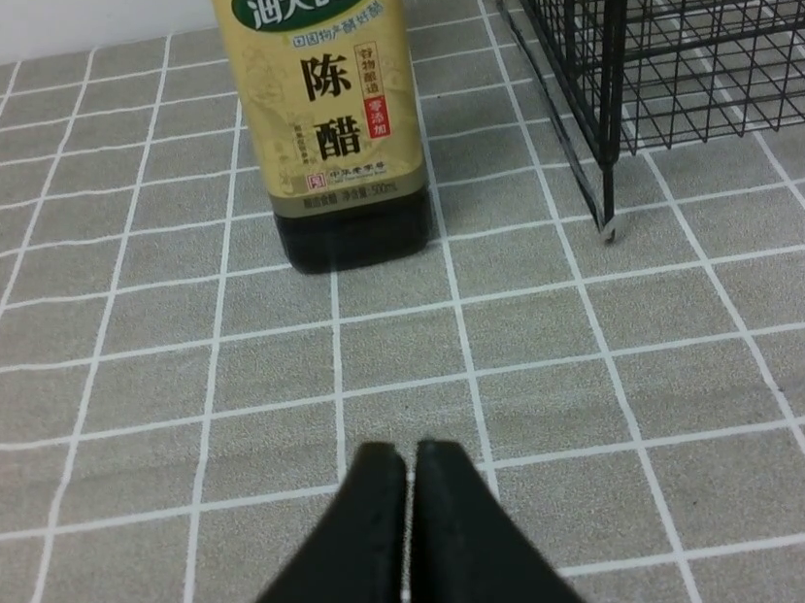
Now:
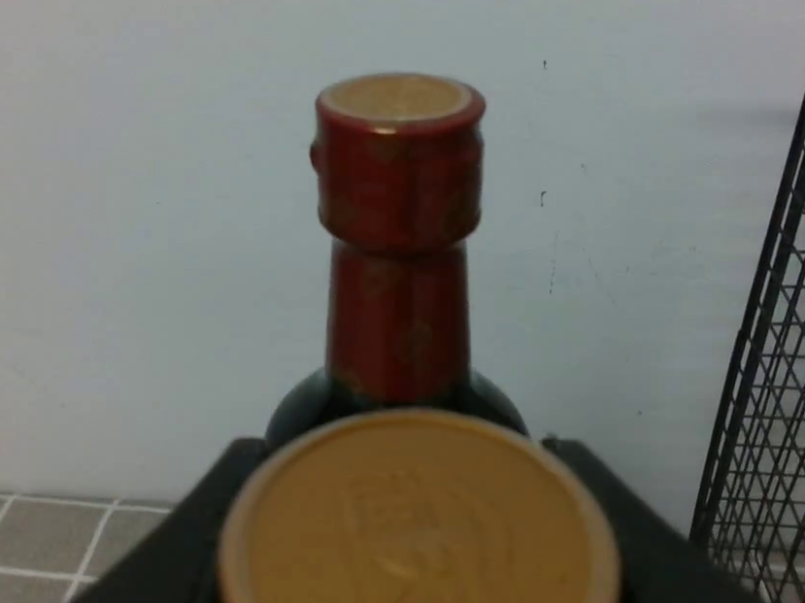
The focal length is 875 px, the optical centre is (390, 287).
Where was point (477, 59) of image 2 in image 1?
out of view
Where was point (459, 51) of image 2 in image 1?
out of view
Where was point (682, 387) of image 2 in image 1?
out of view
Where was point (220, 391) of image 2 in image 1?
out of view
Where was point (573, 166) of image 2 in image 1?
out of view
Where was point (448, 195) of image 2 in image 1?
out of view
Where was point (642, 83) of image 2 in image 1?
out of view
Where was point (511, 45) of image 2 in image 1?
out of view
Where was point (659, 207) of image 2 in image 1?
out of view
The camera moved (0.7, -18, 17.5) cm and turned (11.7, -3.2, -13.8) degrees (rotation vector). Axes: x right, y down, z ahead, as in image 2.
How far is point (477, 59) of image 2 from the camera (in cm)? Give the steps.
In image 1: out of view, so can't triangulate
Depth ~ 29.0 cm
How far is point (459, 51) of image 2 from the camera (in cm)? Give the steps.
In image 1: out of view, so can't triangulate
Depth ~ 29.0 cm
